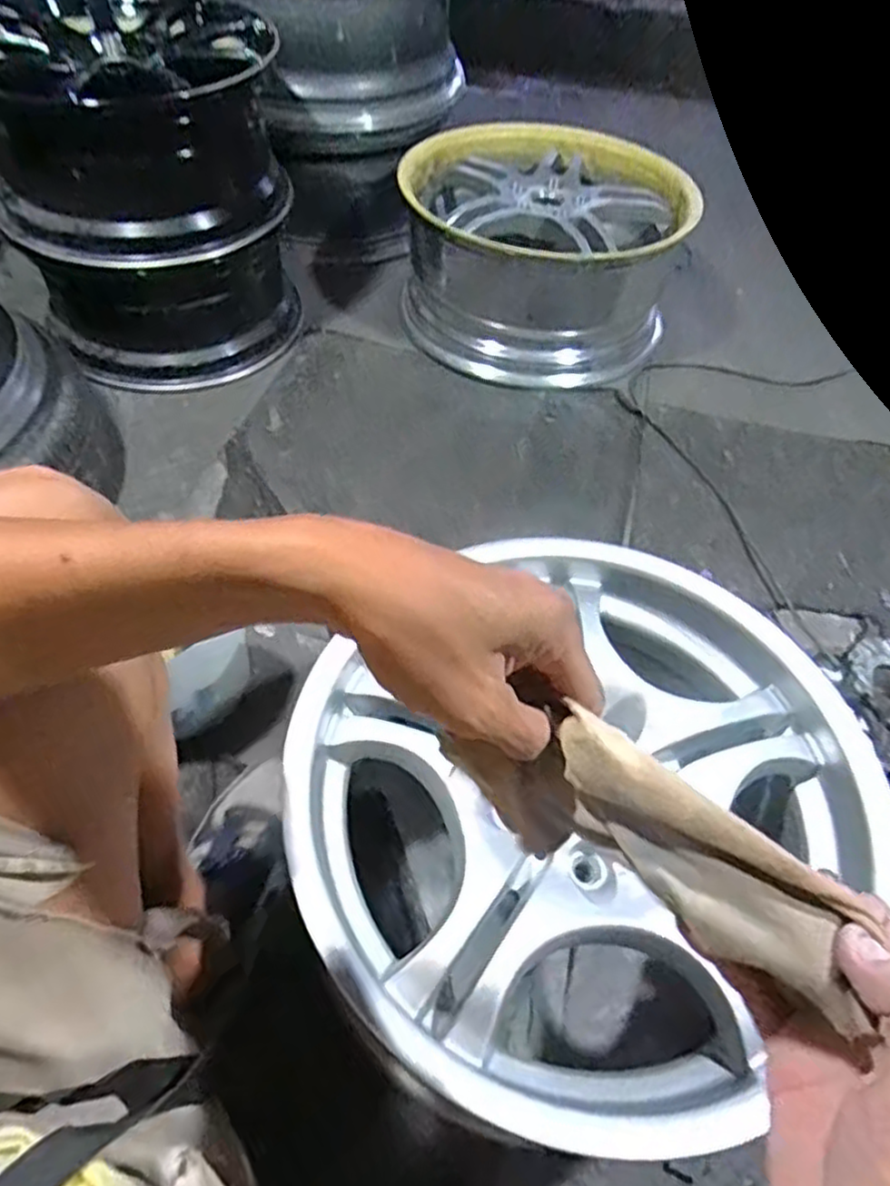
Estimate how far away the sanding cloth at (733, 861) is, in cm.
26.9
